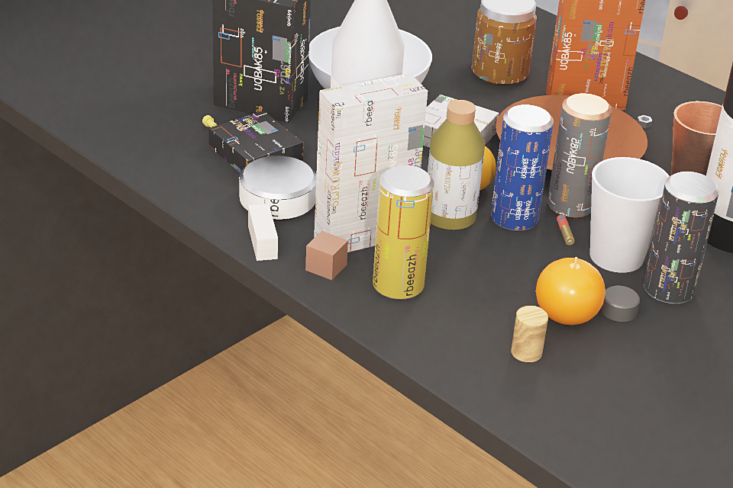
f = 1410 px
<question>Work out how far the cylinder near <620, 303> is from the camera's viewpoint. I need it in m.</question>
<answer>1.41</answer>
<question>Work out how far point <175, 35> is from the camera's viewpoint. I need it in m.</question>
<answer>1.87</answer>
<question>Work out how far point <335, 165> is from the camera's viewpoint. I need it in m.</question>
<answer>1.42</answer>
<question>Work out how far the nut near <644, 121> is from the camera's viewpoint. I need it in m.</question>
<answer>1.73</answer>
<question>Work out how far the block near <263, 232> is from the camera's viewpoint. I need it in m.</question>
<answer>1.47</answer>
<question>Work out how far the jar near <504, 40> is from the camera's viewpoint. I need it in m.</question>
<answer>1.76</answer>
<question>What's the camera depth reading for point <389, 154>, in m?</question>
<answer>1.44</answer>
